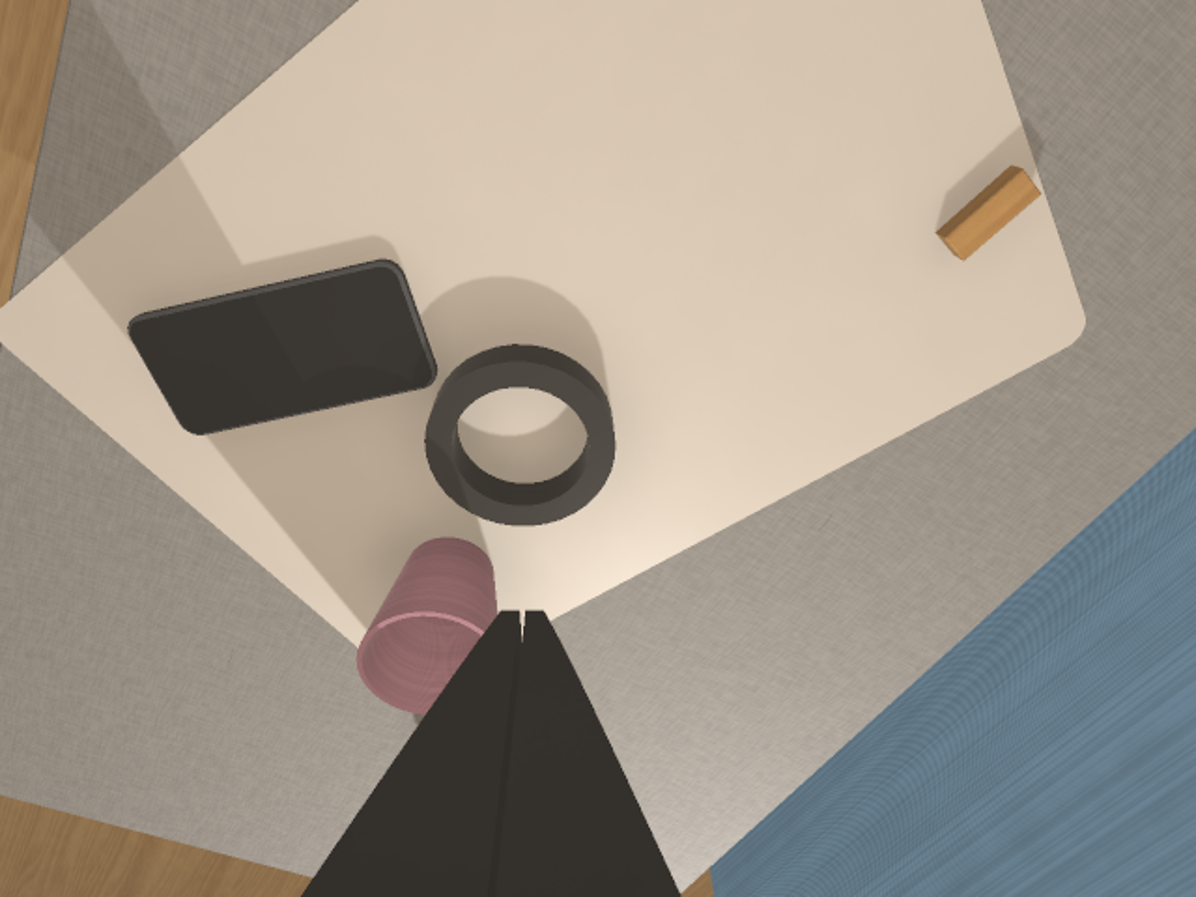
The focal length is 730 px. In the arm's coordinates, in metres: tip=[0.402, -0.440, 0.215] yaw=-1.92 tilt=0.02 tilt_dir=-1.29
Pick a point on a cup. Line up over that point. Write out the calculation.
Cup: at (428, 643)
Spot straight below the gripper: (552, 240)
Gap right in the image: about -0.079 m
Gap up in the image: about -0.244 m
Image right, in the arm's axes = (cos(yaw), sin(yaw)) = (cos(-1.92), sin(-1.92)) = (-0.342, -0.940)
Image up, in the arm's axes = (-sin(yaw), cos(yaw)) = (0.940, -0.342)
Move = gap right * image right + gap up * image up = -0.079 * (-0.342, -0.940) + (-0.244) * (0.940, -0.342) = (-0.202, 0.158) m
New position = tip + move = (0.402, -0.440) + (-0.202, 0.158) = (0.200, -0.282) m
Length of the move = sqrt((-0.202)^2 + 0.158^2) = 0.256 m
Lined up to begin with (within 0.02 m)? 0.256 >= 0.02, so no
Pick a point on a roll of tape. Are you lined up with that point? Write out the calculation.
Roll of tape: at (499, 492)
Spot straight below the gripper: (552, 240)
Gap right in the image: about -0.031 m
Gap up in the image: about -0.144 m
Image right, in the arm's axes = (cos(yaw), sin(yaw)) = (cos(-1.92), sin(-1.92)) = (-0.342, -0.940)
Image up, in the arm's axes = (-sin(yaw), cos(yaw)) = (0.940, -0.342)
Move = gap right * image right + gap up * image up = -0.031 * (-0.342, -0.940) + (-0.144) * (0.940, -0.342) = (-0.125, 0.078) m
New position = tip + move = (0.402, -0.440) + (-0.125, 0.078) = (0.277, -0.362) m
Length of the move = sqrt((-0.125)^2 + 0.078^2) = 0.147 m
Lined up (within 0.02 m)? 0.147 >= 0.02, so no
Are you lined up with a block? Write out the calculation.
Block: at (989, 212)
Spot straight below the gripper: (552, 240)
Gap right in the image: about 0.216 m
Gap up in the image: about 0.019 m
Image right, in the arm's axes = (cos(yaw), sin(yaw)) = (cos(-1.92), sin(-1.92)) = (-0.342, -0.940)
Image up, in the arm's axes = (-sin(yaw), cos(yaw)) = (0.940, -0.342)
Move = gap right * image right + gap up * image up = 0.216 * (-0.342, -0.940) + 0.019 * (0.940, -0.342) = (-0.056, -0.210) m
New position = tip + move = (0.402, -0.440) + (-0.056, -0.210) = (0.346, -0.650) m
Length of the move = sqrt((-0.056)^2 + (-0.210)^2) = 0.217 m
Lined up (within 0.02 m)? 0.217 >= 0.02, so no
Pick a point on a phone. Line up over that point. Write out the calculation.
Phone: at (286, 348)
Spot straight below the gripper: (552, 240)
Gap right in the image: about -0.141 m
Gap up in the image: about -0.057 m
Image right, in the arm's axes = (cos(yaw), sin(yaw)) = (cos(-1.92), sin(-1.92)) = (-0.342, -0.940)
Image up, in the arm's axes = (-sin(yaw), cos(yaw)) = (0.940, -0.342)
Move = gap right * image right + gap up * image up = -0.141 * (-0.342, -0.940) + (-0.057) * (0.940, -0.342) = (-0.005, 0.152) m
New position = tip + move = (0.402, -0.440) + (-0.005, 0.152) = (0.397, -0.288) m
Length of the move = sqrt((-0.005)^2 + 0.152^2) = 0.152 m
Lined up to begin with (within 0.02 m)? 0.152 >= 0.02, so no
